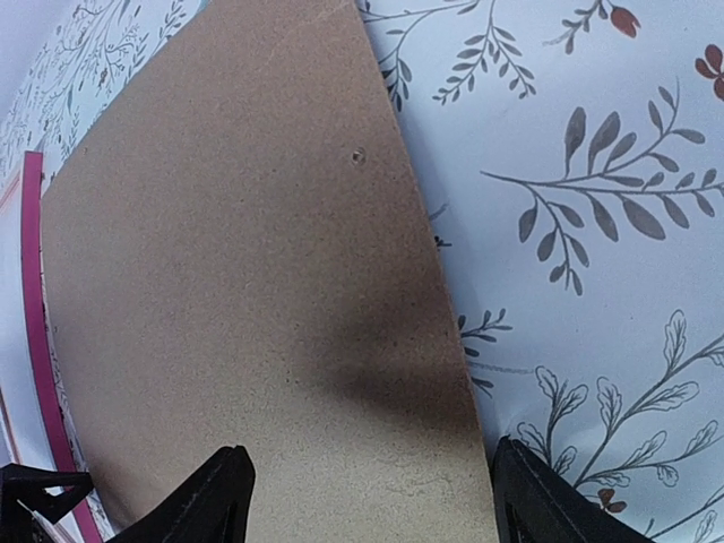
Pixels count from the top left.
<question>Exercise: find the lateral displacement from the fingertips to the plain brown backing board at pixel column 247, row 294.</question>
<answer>0.043 m left</answer>
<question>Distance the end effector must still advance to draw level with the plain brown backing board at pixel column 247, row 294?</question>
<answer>0.056 m</answer>
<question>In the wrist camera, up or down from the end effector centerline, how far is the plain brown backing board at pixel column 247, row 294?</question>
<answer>0.022 m up</answer>
